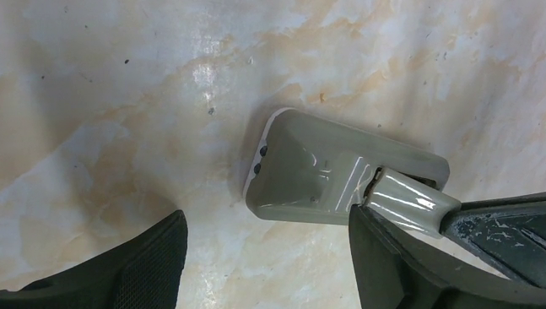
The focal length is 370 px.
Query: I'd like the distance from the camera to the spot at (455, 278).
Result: Roughly 85mm from the viewpoint.
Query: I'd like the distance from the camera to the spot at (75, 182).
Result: Roughly 123mm from the viewpoint.
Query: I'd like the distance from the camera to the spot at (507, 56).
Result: Roughly 242mm from the viewpoint.
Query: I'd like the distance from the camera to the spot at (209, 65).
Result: Roughly 135mm from the viewpoint.
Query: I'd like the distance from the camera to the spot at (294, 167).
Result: Roughly 151mm from the viewpoint.
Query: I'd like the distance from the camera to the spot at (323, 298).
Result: Roughly 229mm from the viewpoint.
